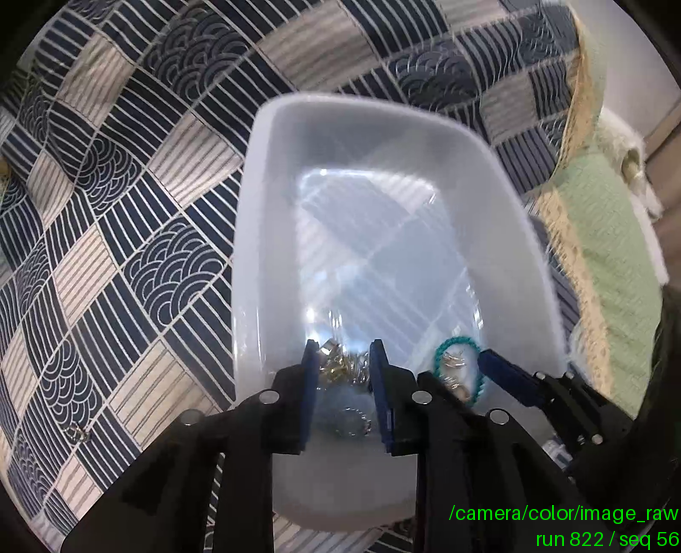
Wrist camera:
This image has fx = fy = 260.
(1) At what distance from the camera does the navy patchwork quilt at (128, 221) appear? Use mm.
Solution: 173 mm
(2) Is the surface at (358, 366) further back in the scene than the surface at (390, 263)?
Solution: No
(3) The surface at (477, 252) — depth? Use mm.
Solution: 213 mm
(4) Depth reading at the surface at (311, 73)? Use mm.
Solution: 160 mm
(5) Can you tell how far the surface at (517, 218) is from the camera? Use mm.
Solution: 171 mm
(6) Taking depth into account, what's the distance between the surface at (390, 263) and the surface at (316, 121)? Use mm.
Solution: 133 mm
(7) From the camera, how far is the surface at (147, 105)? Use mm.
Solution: 138 mm
